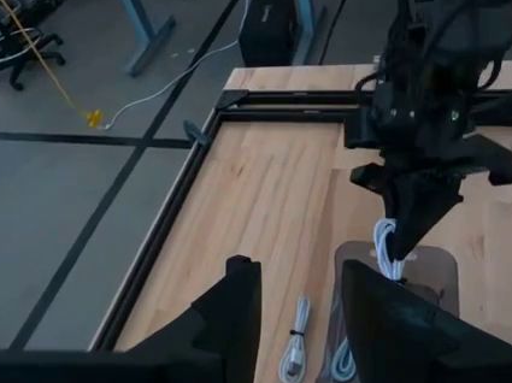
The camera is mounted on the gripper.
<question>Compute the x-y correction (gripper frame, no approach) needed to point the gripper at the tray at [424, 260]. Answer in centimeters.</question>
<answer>right: 17.2 centimeters and down: 15.8 centimeters</answer>
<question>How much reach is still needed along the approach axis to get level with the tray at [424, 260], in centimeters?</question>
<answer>32.6 centimeters</answer>
